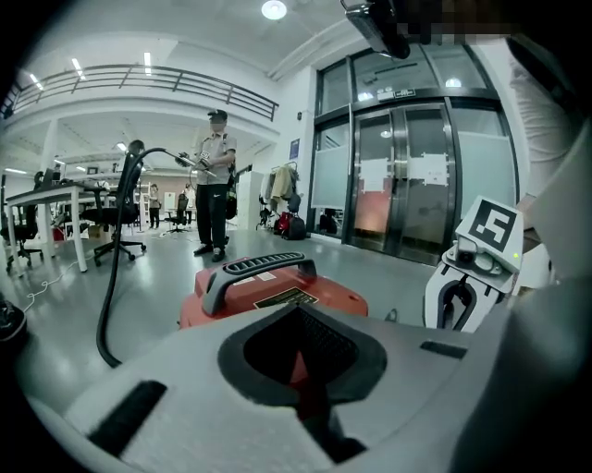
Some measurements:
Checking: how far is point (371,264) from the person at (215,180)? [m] 1.992 m
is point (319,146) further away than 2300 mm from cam yes
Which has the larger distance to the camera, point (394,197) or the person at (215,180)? point (394,197)
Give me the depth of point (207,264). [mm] 1170 mm
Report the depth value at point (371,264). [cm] 151.7 cm
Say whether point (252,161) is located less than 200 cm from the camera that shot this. no
